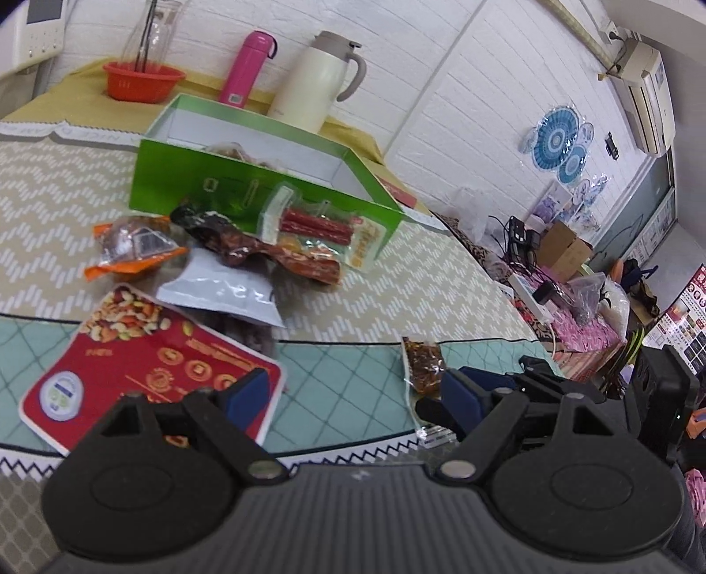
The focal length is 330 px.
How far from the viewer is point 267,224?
10.96 inches

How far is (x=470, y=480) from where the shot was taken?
5.5 centimetres

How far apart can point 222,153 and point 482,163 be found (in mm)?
1025

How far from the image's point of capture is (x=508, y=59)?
0.783 metres

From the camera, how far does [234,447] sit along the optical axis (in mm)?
63

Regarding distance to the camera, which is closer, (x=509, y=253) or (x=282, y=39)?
(x=282, y=39)

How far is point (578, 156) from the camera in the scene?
122.8 centimetres

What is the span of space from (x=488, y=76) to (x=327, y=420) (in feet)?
3.497

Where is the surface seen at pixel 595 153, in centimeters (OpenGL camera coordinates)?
(118.0, 71.5, -125.6)

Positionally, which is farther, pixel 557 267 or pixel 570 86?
pixel 557 267

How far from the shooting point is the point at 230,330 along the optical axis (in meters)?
0.200

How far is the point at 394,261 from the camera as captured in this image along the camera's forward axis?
42.2 centimetres

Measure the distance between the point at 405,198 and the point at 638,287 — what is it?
2.459 m

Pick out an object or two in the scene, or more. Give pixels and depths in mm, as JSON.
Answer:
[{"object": "white pouch", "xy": [221, 291], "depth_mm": 185}, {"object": "orange pack", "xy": [132, 247], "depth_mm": 164}, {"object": "red basket", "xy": [141, 80], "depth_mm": 384}, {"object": "pink flask", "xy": [249, 67], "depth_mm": 540}, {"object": "cream jug", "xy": [317, 80], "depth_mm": 588}, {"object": "red nut bag", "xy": [145, 352], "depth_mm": 148}]

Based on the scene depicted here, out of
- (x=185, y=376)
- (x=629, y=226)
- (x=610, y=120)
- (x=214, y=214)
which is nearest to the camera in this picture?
(x=185, y=376)

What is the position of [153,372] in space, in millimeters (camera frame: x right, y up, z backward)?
(-110, -41, -143)

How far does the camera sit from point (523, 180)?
47.82 inches

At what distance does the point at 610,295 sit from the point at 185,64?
7.038ft
